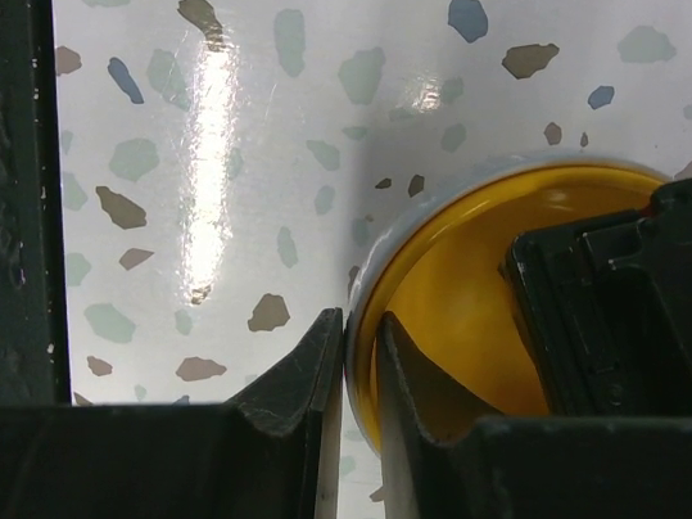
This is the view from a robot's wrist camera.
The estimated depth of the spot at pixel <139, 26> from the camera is 167 millimetres.
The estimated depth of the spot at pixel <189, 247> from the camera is 197 millimetres.
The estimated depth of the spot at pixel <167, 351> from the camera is 214 millimetres.
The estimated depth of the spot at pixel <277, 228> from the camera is 195 millimetres.
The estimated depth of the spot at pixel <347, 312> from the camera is 208 millimetres.
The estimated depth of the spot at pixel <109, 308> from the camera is 206 millimetres.
